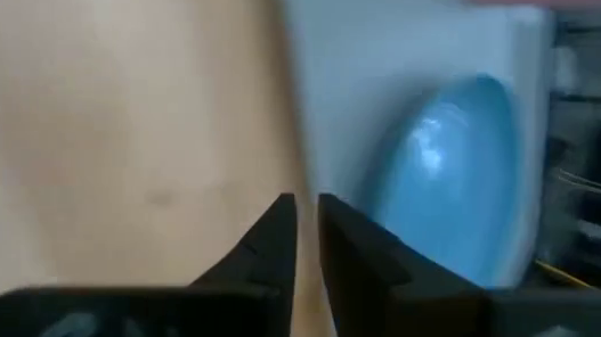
the spot at pixel (35, 19) camera distance: 113 millimeters
depth separation the spot at pixel (104, 149) to the spot at pixel (399, 216): 135 millimeters
the spot at pixel (183, 35) z-depth: 146 millimeters
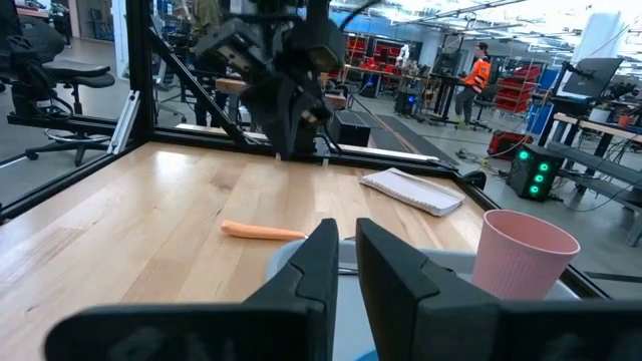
the spot at pixel (611, 272) camera distance: 2266 millimeters
the spot at pixel (456, 96) z-depth: 4920 millimeters
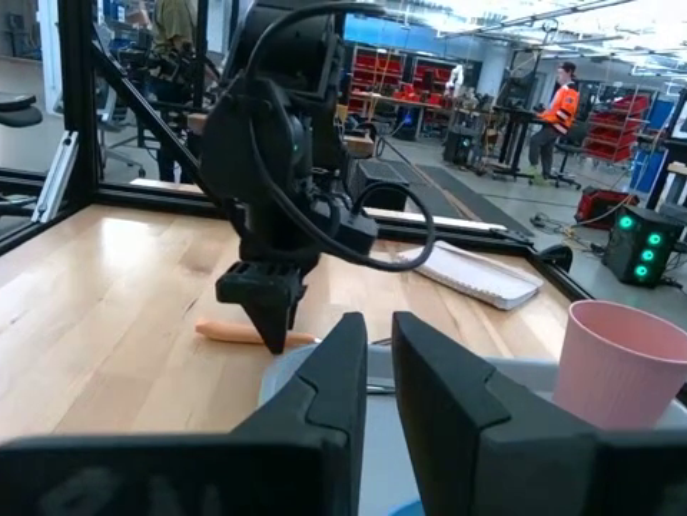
the spot at pixel (651, 69) camera distance: 4473 millimeters
the spot at pixel (414, 66) z-depth: 4901 millimeters
